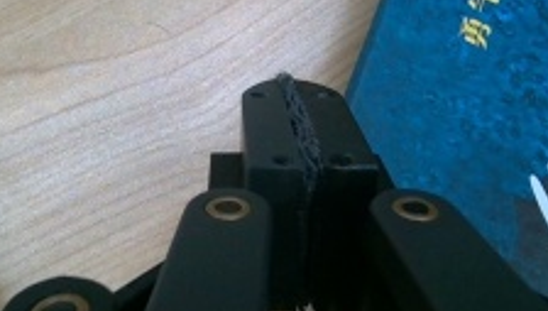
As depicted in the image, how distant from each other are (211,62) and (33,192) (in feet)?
0.179

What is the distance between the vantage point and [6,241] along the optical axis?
4.58 inches

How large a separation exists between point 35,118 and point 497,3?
0.378 ft

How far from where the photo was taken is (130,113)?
13.0cm

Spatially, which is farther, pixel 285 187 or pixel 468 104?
pixel 468 104

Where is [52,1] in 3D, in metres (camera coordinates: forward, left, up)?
(0.131, 0.057, 0.040)

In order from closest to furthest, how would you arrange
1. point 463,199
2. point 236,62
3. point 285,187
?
1. point 285,187
2. point 463,199
3. point 236,62

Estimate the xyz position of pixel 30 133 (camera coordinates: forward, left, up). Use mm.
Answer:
(123, 58, 5)

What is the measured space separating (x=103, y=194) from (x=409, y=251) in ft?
0.263

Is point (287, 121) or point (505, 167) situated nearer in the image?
point (287, 121)

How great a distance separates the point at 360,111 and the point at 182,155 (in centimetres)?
4.6

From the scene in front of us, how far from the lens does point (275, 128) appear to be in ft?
0.305

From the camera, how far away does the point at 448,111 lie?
0.120m

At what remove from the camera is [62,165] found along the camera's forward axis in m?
0.123

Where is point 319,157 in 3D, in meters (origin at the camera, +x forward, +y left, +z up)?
(0.084, -0.007, 0.000)

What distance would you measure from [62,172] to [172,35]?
45 mm

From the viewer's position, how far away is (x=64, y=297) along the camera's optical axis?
2.38 inches

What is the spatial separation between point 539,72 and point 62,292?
4.56 inches

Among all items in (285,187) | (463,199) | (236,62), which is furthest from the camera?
(236,62)

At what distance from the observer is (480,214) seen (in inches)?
4.55

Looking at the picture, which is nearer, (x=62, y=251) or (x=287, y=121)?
(x=287, y=121)

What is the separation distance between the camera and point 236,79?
13.9cm

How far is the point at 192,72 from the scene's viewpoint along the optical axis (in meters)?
0.136
